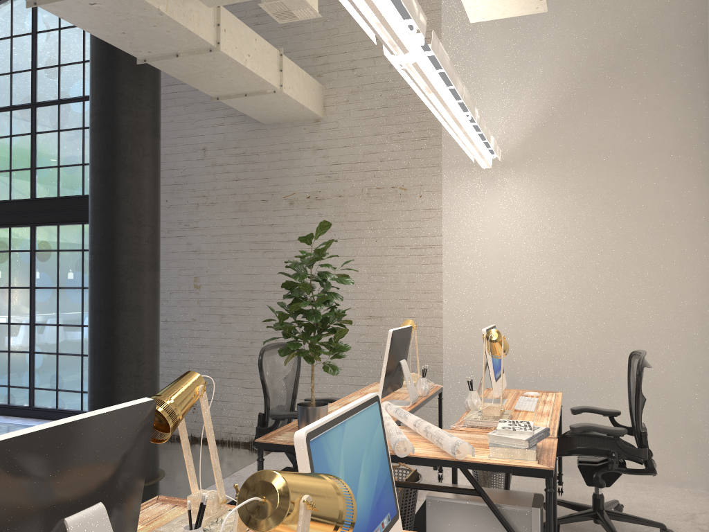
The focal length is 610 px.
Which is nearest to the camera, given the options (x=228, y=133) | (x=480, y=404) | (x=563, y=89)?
(x=480, y=404)

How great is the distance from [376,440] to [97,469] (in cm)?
65

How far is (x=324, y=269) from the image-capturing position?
5.52 meters

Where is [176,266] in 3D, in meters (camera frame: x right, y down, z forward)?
(-1.76, -0.09, 6.06)

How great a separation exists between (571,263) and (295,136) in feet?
8.73

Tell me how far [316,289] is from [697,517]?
10.9ft

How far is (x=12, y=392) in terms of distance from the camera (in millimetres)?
7185

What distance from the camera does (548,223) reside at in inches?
192

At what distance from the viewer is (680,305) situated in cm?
454

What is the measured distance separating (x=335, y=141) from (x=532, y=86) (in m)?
1.72

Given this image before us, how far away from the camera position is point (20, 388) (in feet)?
23.4

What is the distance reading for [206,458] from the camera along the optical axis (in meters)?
5.34

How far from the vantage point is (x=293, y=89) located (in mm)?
4949

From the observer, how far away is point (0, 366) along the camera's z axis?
7255 millimetres

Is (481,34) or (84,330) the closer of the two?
(481,34)

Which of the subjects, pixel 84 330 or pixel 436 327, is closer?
pixel 436 327

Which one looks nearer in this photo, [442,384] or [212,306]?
[442,384]

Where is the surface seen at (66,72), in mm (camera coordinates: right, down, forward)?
(-3274, -2311, 6987)

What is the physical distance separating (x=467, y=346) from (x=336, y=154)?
2044mm

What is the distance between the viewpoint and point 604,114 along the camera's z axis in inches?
187

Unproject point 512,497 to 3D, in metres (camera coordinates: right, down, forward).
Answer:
(0.76, 1.07, 2.95)

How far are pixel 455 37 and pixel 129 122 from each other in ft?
8.96

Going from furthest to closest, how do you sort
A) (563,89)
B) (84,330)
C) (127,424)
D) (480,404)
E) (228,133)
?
(84,330)
(228,133)
(563,89)
(480,404)
(127,424)
